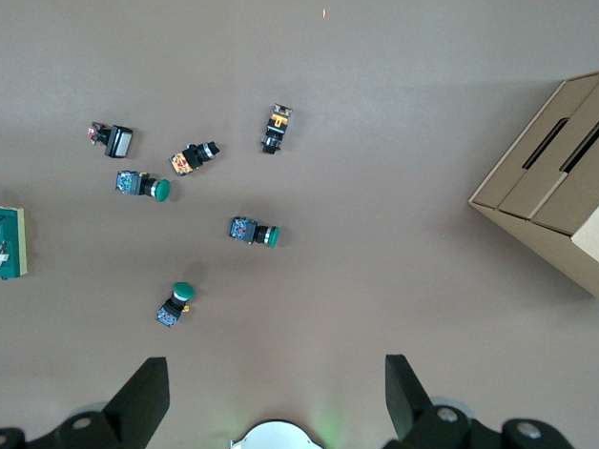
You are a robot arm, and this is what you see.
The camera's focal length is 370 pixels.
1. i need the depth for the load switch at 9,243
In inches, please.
About 24.3 inches.
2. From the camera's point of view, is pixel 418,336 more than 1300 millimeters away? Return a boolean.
false
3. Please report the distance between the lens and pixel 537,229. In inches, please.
Maybe 18.0 inches.
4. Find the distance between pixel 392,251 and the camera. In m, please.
I'd say 0.649 meters.
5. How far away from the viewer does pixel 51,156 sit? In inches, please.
24.4 inches from the camera.
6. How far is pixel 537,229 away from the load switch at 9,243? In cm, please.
It comes to 80.4 centimeters.
